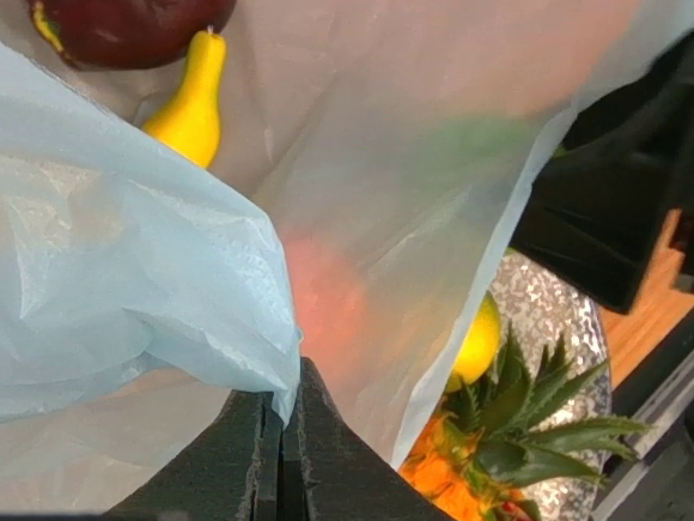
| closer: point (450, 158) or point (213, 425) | point (213, 425) |
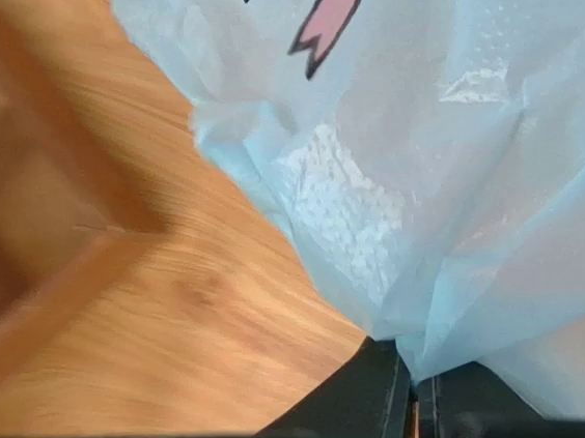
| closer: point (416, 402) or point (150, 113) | point (416, 402) |
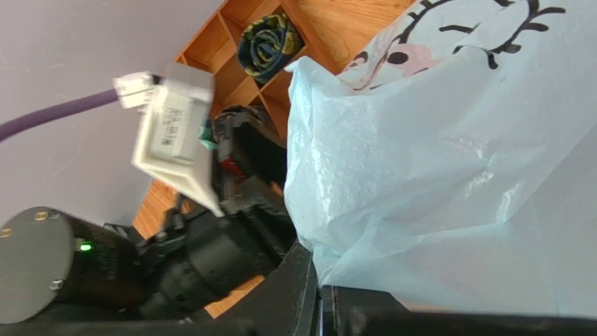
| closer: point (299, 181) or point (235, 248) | point (299, 181) |
